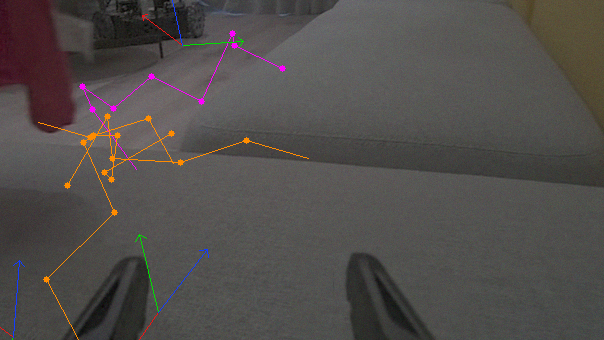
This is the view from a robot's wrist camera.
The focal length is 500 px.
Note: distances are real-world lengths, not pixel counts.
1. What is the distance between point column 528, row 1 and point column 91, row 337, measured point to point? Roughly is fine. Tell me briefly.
Close to 1.68 m.
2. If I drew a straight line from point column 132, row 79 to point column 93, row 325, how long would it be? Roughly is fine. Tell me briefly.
2.29 m
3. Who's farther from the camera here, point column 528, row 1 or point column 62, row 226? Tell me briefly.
It's point column 528, row 1.
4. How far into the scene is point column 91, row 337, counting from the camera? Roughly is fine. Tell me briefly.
That's 0.08 m.
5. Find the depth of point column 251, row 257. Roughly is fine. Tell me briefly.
I'd estimate 0.30 m.
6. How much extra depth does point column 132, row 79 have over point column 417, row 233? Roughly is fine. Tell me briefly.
Roughly 1.88 m.
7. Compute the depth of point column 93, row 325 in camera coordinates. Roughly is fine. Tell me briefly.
It's about 0.08 m away.
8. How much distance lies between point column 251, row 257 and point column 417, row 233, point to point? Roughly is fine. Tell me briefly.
It comes to 0.11 m.
